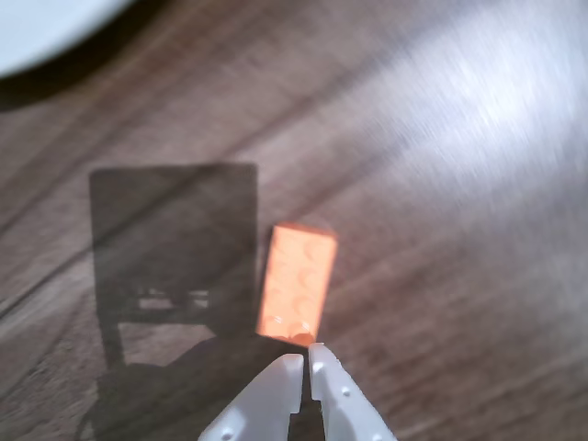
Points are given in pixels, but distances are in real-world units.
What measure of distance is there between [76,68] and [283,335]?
0.103 metres

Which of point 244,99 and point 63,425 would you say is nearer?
point 244,99

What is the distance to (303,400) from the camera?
9.8 centimetres

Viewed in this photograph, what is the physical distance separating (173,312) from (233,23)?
8.7 centimetres

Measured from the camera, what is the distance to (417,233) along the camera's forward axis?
0.085 meters

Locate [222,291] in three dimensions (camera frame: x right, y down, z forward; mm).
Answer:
(-14, 16, 99)

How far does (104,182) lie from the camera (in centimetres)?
10.2

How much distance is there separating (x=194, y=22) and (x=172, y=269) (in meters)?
0.072

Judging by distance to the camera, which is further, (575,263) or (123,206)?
(123,206)

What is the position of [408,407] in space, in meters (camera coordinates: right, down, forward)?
(0.040, 0.047, 0.091)

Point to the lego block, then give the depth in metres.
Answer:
[299,284], 0.086 metres

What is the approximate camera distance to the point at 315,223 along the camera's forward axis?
0.090 metres

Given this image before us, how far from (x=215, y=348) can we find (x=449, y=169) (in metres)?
0.084

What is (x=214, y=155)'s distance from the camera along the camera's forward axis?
9.4cm

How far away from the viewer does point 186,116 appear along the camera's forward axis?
94 mm

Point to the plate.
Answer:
(36, 22)

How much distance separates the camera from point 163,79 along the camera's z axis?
94mm

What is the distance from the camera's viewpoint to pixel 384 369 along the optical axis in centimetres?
9.1
